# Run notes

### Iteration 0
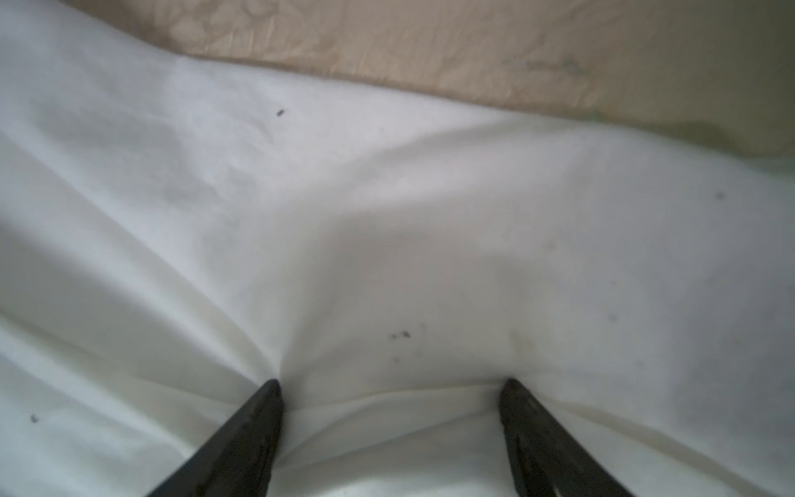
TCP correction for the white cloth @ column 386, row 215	Left: 1 millimeter, up: 54 millimeters.

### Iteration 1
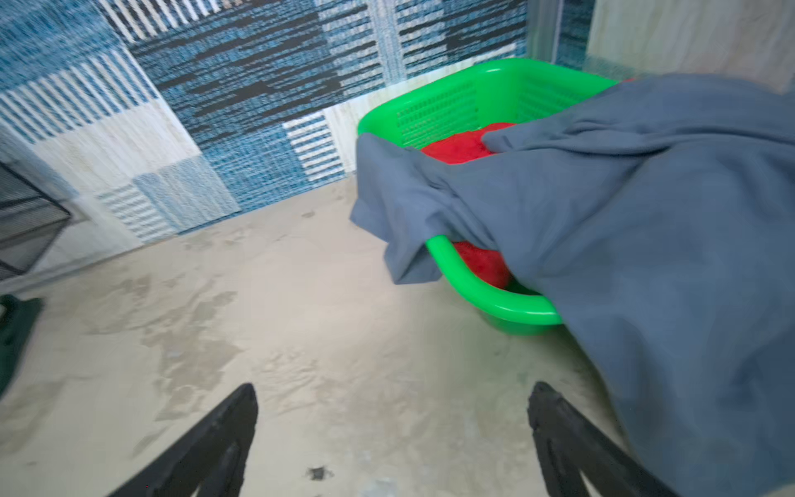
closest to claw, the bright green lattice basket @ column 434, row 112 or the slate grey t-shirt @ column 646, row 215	The slate grey t-shirt.

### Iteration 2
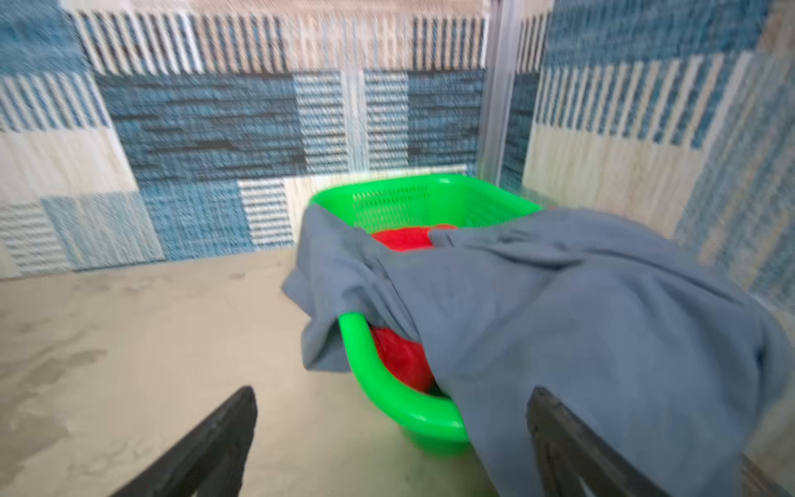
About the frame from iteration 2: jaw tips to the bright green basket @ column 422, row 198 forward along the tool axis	398 millimeters.
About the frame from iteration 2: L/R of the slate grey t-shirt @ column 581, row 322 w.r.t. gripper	Right.
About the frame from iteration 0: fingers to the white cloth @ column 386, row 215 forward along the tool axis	28 millimeters.
